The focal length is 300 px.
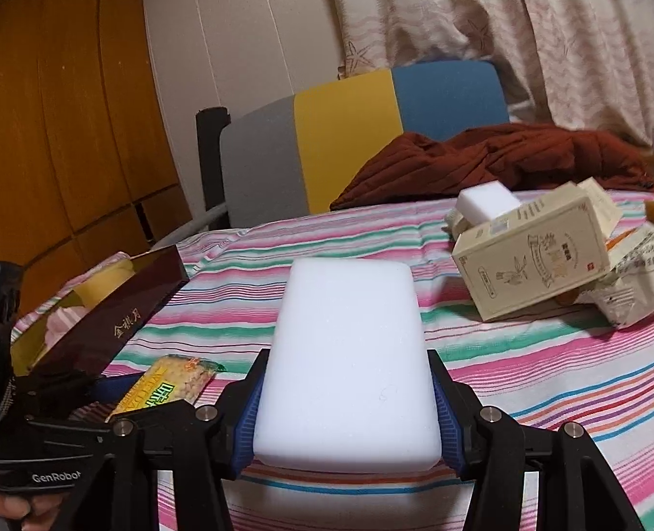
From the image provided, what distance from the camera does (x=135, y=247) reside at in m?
1.221

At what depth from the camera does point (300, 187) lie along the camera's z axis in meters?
1.052

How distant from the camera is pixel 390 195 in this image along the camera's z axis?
47.5cm

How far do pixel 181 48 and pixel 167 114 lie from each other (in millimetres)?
398

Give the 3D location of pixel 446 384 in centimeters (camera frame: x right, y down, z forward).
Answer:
(3.9, 3.9, 8.8)

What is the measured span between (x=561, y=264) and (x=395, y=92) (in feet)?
3.108

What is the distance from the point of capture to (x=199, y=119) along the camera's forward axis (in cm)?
122.4

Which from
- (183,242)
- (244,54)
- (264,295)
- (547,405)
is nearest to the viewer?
(547,405)

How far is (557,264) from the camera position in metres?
0.136

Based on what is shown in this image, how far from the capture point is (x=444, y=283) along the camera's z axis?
0.233m

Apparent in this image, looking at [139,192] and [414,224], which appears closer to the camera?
[414,224]

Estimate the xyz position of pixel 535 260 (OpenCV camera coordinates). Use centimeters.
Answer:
(12.1, -0.4, 14.3)

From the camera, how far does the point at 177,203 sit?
1515 millimetres

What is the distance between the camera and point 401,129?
0.887 meters

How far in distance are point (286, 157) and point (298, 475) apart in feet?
3.490

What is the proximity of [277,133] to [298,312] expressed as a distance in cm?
107.7

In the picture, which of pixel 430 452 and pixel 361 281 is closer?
pixel 430 452

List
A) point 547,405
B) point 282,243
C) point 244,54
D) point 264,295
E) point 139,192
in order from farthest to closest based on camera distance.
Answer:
1. point 139,192
2. point 244,54
3. point 282,243
4. point 264,295
5. point 547,405

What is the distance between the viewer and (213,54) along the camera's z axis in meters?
1.162

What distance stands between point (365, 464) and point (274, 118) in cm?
116.9

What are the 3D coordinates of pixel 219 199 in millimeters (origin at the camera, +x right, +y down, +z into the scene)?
(-490, -302, 1283)

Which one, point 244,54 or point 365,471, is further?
point 244,54

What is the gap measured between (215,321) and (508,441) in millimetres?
255
